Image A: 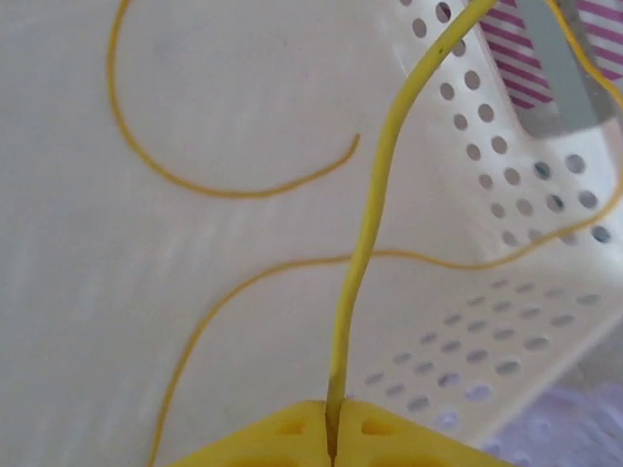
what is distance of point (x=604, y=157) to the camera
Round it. 18 cm
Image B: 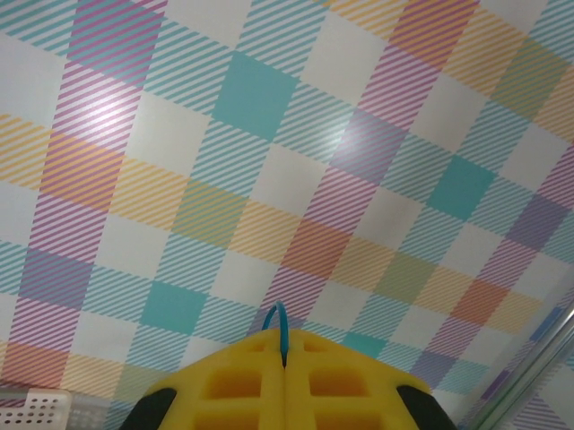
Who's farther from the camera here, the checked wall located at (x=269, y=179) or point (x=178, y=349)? point (x=178, y=349)
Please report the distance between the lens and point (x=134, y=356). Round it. 59 cm
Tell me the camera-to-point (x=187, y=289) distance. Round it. 55 cm
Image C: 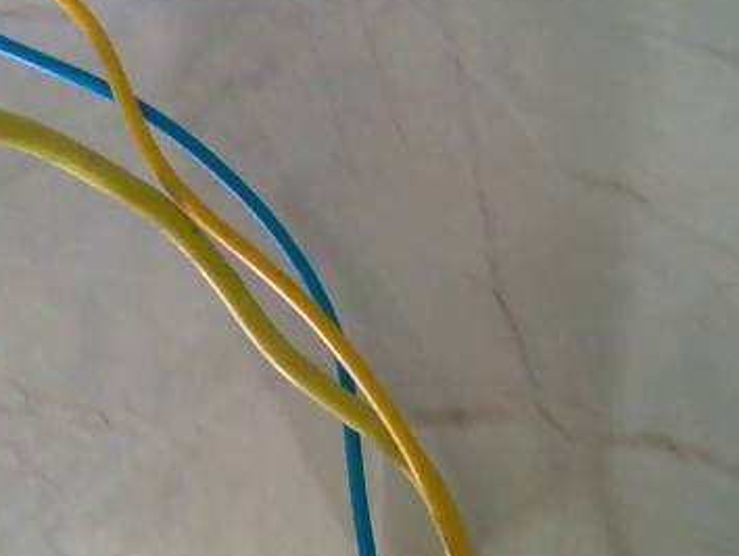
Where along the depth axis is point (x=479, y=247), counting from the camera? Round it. 10 cm
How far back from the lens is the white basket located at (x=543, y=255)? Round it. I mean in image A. 20 cm
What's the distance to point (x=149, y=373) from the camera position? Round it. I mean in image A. 19 cm
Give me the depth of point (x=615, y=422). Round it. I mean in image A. 18 cm
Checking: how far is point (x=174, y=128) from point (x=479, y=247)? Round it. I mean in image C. 4 cm
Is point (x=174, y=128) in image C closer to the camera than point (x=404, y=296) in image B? yes
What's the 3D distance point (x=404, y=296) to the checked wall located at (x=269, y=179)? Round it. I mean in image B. 33 cm
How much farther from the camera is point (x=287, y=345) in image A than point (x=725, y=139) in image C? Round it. 12 cm
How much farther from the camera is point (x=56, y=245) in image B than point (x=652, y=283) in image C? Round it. 40 cm
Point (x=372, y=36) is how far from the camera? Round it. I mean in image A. 23 cm
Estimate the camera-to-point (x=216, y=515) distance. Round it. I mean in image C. 10 cm
